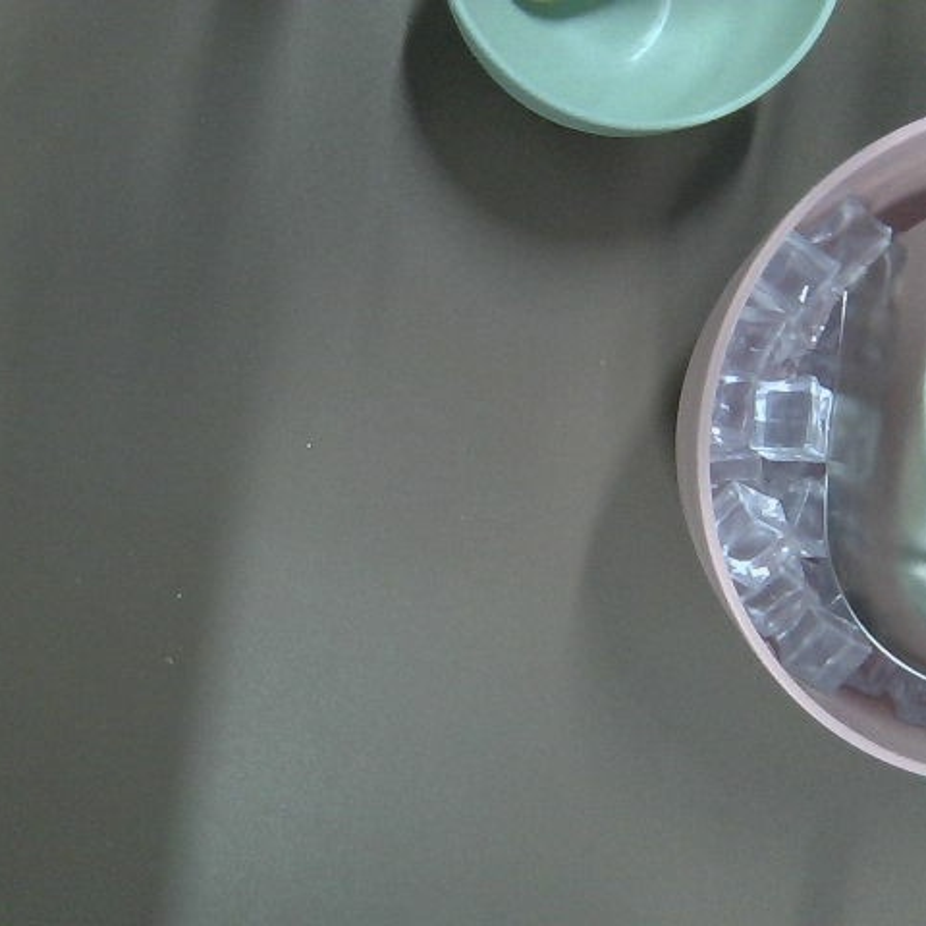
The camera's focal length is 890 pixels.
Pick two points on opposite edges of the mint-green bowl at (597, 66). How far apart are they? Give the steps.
True size ~ 9.8 cm
Edge pixels: (485, 67), (793, 67)
Size in the image = 793 - 485 = 308 px
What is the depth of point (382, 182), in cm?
33.6
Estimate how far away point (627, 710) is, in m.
0.351
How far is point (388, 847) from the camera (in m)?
0.348
